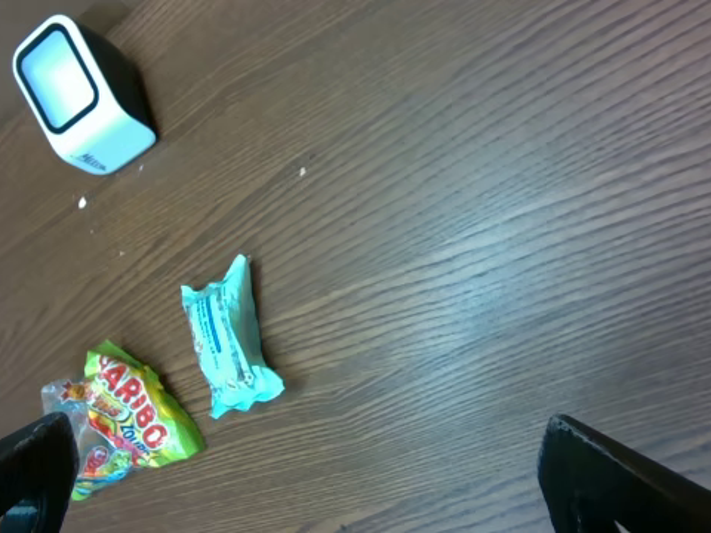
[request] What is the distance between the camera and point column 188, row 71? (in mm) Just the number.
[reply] 460
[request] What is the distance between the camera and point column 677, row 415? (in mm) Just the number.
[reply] 306
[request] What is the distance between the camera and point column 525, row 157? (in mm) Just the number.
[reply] 347
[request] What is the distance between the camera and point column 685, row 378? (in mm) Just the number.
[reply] 306
